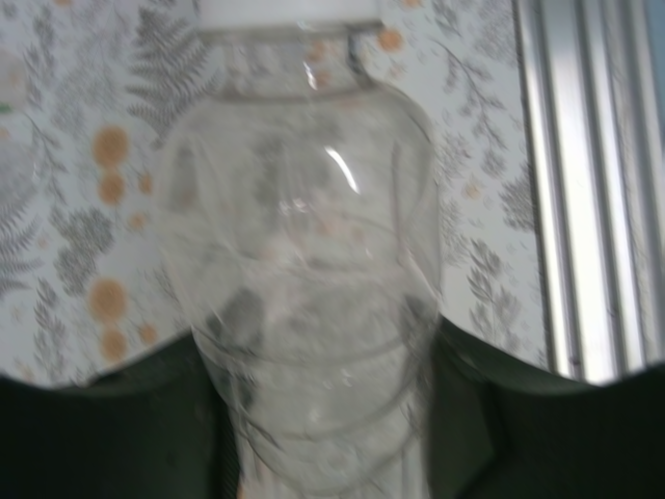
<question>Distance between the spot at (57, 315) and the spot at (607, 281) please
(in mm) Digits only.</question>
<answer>479</answer>
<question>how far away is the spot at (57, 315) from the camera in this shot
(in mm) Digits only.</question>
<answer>389</answer>
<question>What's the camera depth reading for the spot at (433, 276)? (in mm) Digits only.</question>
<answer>326</answer>
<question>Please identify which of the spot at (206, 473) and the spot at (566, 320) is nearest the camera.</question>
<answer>spot at (206, 473)</answer>
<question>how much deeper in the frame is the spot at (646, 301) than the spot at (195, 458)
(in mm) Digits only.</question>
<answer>212</answer>
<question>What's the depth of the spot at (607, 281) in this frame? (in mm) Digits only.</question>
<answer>301</answer>
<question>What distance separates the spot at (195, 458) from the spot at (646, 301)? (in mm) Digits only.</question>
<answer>335</answer>
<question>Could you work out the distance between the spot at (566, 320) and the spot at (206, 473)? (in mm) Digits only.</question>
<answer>299</answer>
